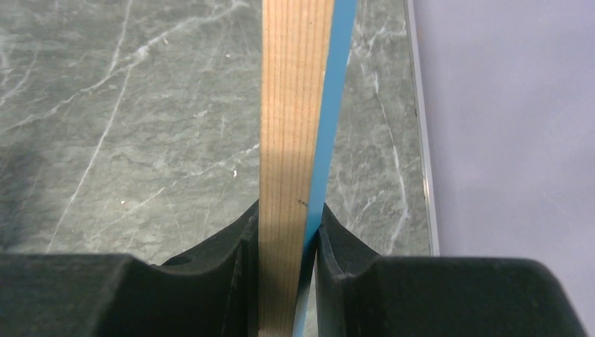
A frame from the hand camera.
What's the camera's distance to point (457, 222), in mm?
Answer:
425 mm
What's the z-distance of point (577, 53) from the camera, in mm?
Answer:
279 mm
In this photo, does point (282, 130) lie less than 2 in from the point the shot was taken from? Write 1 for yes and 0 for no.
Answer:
0
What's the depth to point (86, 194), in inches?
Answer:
13.3 in
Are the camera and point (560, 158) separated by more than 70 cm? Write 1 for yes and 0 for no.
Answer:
0
